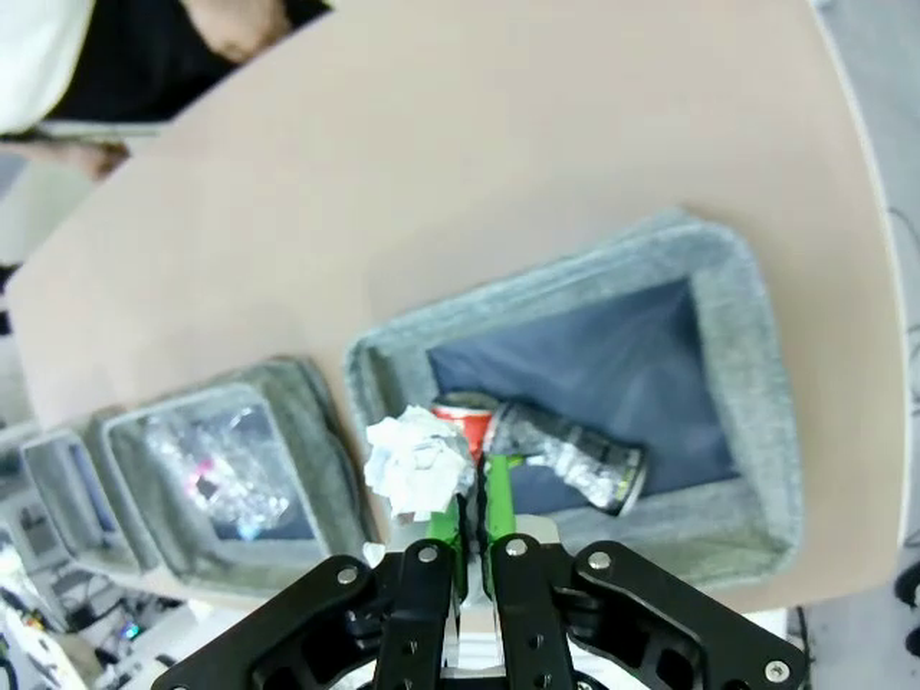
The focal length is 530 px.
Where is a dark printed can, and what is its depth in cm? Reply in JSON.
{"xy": [605, 467], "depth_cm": 34.6}
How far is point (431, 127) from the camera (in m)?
0.38
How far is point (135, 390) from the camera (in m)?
0.59
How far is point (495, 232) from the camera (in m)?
0.38
